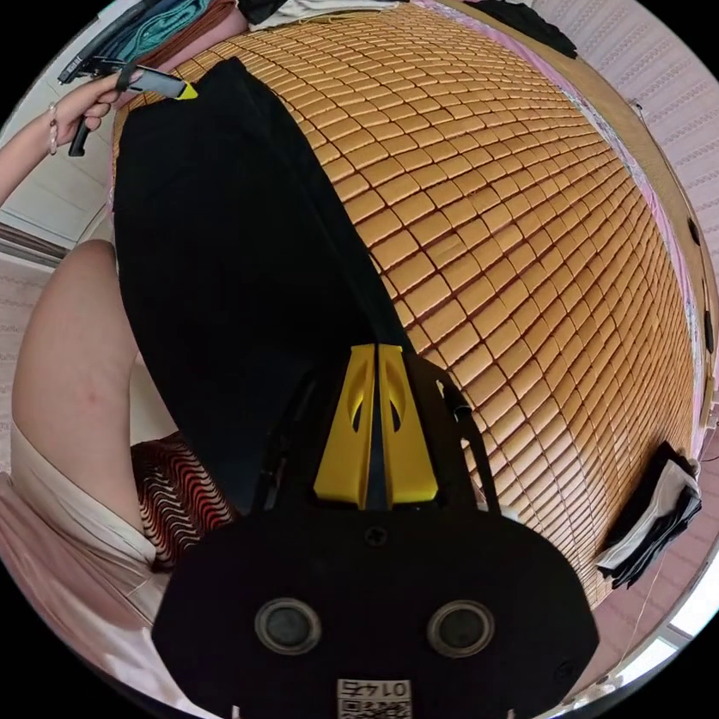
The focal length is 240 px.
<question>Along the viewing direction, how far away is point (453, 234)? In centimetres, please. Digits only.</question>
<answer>19.1</answer>
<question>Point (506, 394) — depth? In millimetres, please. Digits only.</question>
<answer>199</answer>
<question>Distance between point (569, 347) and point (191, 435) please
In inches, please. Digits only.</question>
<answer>15.4</answer>
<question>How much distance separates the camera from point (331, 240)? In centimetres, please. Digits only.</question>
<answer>17.9</answer>
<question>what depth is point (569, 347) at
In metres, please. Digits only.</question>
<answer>0.203</answer>
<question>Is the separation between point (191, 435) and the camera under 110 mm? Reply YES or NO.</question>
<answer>NO.</answer>
